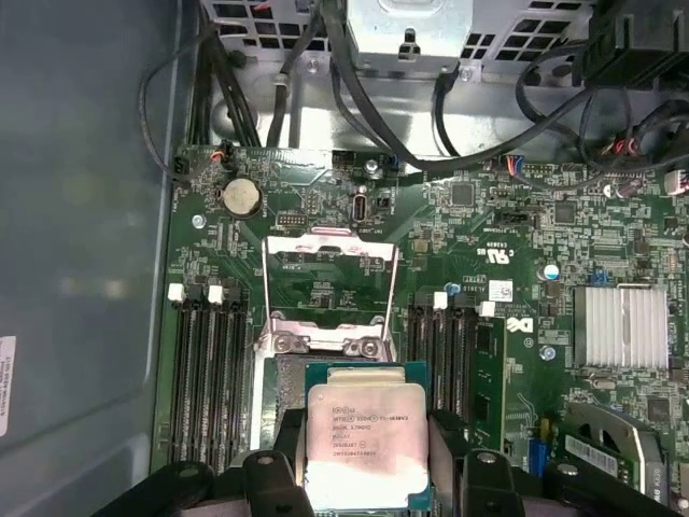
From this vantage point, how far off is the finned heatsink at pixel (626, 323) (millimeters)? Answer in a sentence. Measured from the camera, the finned heatsink at pixel (626, 323) is 223 mm away.
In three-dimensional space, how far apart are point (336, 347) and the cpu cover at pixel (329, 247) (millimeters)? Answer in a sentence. The direct distance between point (336, 347) and the cpu cover at pixel (329, 247) works out to 54 mm.
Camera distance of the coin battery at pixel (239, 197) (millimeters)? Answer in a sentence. The distance between the camera and the coin battery at pixel (239, 197) comes out to 233 mm.
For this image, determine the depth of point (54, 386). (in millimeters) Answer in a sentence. From the lens, point (54, 386) is about 150 mm away.
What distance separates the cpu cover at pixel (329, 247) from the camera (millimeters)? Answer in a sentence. The camera is separated from the cpu cover at pixel (329, 247) by 233 mm.
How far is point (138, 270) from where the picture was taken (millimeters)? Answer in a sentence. In camera coordinates, point (138, 270) has a depth of 209 mm.
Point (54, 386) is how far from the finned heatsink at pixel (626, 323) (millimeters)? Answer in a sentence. As the crow flies, the finned heatsink at pixel (626, 323) to point (54, 386) is 262 mm.
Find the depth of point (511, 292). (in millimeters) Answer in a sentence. From the lens, point (511, 292) is about 235 mm away.
